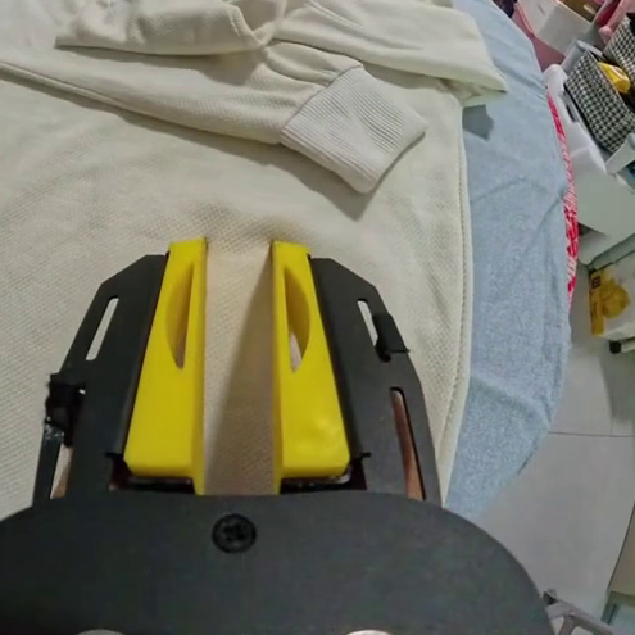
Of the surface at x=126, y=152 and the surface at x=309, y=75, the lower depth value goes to the surface at x=126, y=152.
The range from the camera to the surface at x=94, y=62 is 180 mm.
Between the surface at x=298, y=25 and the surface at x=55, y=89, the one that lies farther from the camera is the surface at x=298, y=25.
